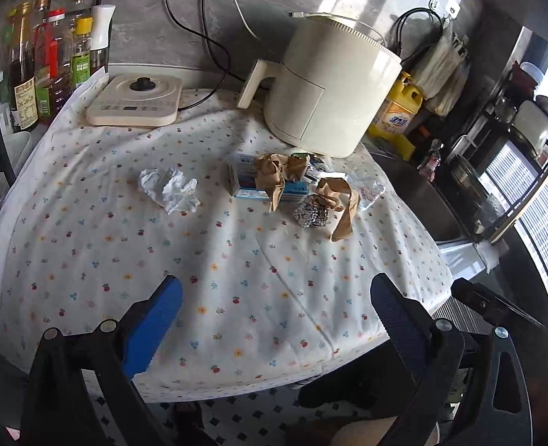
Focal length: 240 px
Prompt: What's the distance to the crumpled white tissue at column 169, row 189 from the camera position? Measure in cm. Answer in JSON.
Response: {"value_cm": 26.0}

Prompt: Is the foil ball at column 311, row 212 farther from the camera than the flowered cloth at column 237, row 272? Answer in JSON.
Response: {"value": true}

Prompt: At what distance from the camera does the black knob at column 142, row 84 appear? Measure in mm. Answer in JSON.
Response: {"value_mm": 365}

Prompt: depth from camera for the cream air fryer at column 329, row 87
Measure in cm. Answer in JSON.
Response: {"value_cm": 34.3}

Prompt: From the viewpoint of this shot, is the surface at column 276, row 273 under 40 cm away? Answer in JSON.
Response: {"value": true}

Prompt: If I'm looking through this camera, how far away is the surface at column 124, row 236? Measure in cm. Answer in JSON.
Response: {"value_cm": 21.7}

